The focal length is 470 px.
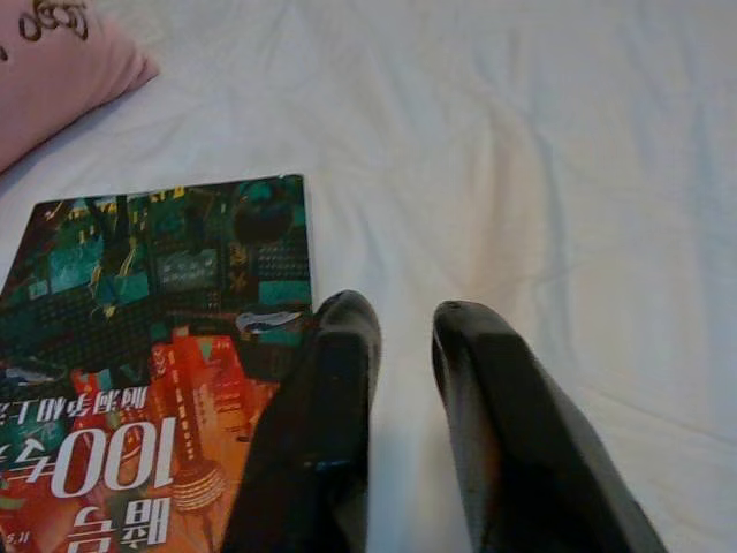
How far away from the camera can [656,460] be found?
163 millimetres

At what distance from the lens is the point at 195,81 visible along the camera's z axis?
34.9 centimetres

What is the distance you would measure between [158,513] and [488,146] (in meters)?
0.239

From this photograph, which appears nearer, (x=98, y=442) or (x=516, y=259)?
(x=98, y=442)

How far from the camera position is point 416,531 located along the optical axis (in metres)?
0.156

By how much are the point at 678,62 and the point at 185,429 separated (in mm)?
365

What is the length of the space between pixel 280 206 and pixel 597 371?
0.165 meters

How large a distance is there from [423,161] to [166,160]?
158 millimetres

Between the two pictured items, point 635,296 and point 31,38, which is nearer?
point 635,296

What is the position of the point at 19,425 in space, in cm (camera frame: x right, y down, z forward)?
(-13.5, 5.9, 18.2)

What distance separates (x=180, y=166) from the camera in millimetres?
283

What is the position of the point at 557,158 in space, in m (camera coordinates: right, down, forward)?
(0.107, -0.065, 0.260)

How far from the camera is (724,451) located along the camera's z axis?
6.41 inches

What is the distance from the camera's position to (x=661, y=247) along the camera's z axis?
0.217 metres

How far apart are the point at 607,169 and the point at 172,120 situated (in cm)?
27.7

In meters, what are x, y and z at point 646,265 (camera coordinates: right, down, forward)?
(0.128, -0.004, 0.212)

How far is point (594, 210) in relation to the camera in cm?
23.5

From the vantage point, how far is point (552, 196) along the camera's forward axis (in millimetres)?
242

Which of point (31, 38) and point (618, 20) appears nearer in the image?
point (31, 38)

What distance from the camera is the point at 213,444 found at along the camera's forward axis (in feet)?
0.567

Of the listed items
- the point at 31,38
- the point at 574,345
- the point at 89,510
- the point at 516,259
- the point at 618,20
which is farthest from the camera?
the point at 618,20

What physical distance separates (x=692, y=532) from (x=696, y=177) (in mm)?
176

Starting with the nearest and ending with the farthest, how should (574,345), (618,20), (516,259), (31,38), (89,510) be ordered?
(89,510) → (574,345) → (516,259) → (31,38) → (618,20)
